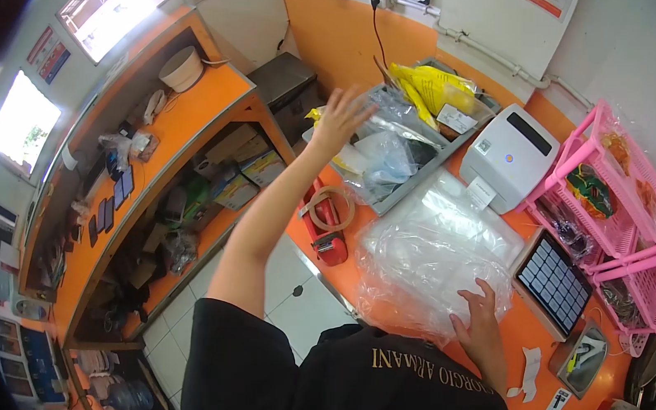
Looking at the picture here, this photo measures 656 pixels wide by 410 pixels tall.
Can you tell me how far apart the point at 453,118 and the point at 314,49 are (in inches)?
48.42

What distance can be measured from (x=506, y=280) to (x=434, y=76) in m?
0.50

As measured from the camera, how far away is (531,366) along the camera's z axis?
36.5 cm

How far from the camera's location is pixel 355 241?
57.4 centimetres

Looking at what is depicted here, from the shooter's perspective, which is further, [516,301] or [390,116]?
[390,116]

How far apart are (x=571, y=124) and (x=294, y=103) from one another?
146.1 cm

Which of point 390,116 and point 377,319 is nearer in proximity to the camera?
point 377,319

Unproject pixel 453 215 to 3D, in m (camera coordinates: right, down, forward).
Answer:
(0.291, 0.022, 0.536)

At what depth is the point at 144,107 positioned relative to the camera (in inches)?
38.77

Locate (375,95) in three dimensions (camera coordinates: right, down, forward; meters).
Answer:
(0.120, -0.293, 0.623)

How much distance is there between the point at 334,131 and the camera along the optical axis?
45.0 centimetres

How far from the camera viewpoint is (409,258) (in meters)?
0.53

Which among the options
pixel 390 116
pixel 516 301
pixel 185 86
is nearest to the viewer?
pixel 516 301

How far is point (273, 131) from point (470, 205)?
902 millimetres

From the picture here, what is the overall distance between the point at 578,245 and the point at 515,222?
0.638 ft

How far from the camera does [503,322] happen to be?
433mm

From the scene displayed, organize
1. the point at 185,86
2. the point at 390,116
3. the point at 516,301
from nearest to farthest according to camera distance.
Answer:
1. the point at 516,301
2. the point at 390,116
3. the point at 185,86

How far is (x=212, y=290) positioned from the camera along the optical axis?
0.869 feet

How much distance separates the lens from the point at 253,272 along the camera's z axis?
322mm

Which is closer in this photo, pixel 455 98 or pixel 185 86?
pixel 455 98

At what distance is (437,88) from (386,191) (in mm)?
284

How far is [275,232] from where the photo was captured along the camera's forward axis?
36.3 cm

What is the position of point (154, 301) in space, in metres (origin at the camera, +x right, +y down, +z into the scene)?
(-1.302, 0.673, 1.440)
